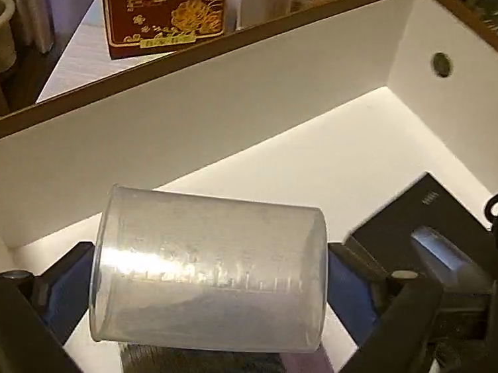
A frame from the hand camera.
Estimate the distance from the camera to the frosted plastic cup. Measure in millimetres. Tell me briefly.
Answer:
That's 135 mm.
I'd like the real length of the frosted plastic cup, please. Measure in millimetres. Tell me briefly.
Answer:
Approximately 67 mm.
